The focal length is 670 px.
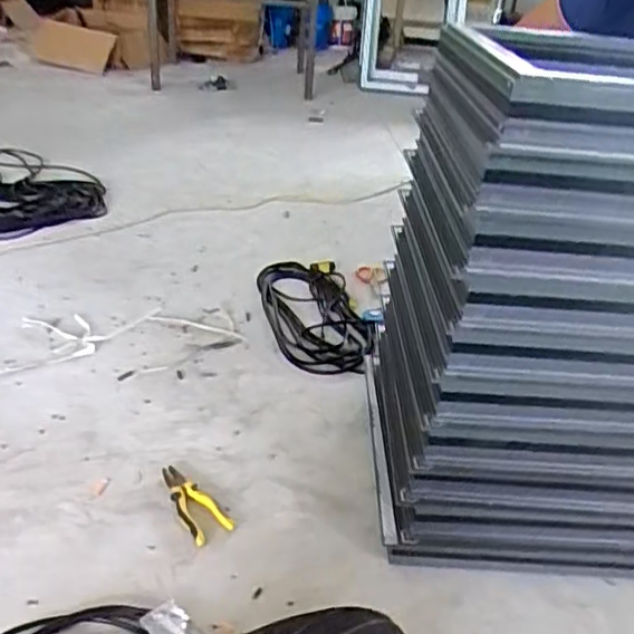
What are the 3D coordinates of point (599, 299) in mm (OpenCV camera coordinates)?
(359, -22, 851)

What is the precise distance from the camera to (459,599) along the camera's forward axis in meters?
1.071

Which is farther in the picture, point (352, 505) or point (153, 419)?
point (153, 419)

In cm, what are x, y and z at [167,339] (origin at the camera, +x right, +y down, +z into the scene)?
(-35.4, 5.4, 159.7)

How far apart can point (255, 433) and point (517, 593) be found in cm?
56.8

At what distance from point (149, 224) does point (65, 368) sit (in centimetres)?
70.3

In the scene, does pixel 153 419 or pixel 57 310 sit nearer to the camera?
pixel 153 419

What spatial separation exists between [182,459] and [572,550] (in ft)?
2.310

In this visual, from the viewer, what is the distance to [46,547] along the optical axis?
1.083m

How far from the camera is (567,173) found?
0.793 m

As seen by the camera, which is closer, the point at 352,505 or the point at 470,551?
the point at 470,551

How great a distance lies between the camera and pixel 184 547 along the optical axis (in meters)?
1.100

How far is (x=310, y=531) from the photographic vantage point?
3.831 ft

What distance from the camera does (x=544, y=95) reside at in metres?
0.724

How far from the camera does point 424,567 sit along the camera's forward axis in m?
1.099

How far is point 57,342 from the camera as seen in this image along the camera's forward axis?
1.524 meters

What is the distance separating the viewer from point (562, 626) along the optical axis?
40.62 inches

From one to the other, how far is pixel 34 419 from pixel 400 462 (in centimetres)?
74.7

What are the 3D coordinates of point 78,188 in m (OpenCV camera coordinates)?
(-0.716, -0.387, 2.020)

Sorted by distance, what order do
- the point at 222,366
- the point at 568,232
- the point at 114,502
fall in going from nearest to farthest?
the point at 568,232 < the point at 114,502 < the point at 222,366

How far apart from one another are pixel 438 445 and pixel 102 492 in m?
0.611

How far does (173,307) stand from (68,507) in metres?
0.635

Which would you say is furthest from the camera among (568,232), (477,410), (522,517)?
(522,517)
